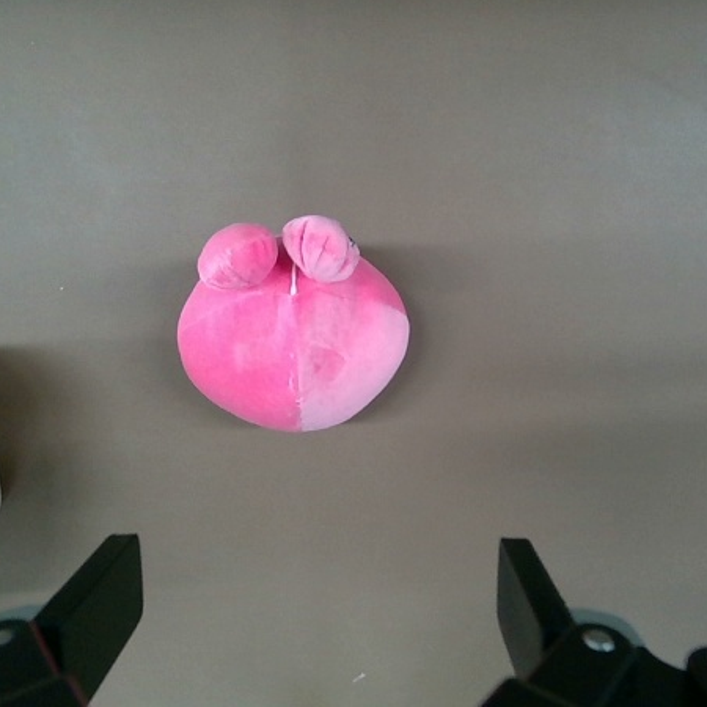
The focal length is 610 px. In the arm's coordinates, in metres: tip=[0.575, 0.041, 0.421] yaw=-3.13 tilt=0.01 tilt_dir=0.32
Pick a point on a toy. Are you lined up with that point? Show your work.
Toy: at (291, 326)
Spot straight below the gripper: (351, 363)
Gap right in the image: about -0.043 m
Gap up in the image: about 0.032 m
Image right, in the arm's axes = (cos(yaw), sin(yaw)) = (cos(-3.13), sin(-3.13)) = (-1.000, -0.012)
Image up, in the arm's axes = (-sin(yaw), cos(yaw)) = (0.012, -1.000)
Move = gap right * image right + gap up * image up = -0.043 * (-1.000, -0.012) + 0.032 * (0.012, -1.000) = (0.043, -0.031) m
Goal = tip + move = (0.575, 0.041) + (0.043, -0.031) = (0.618, 0.010) m
Length of the move = sqrt(0.043^2 + (-0.031)^2) = 0.053 m
Lined up (within 0.02 m)? 0.053 >= 0.02, so no
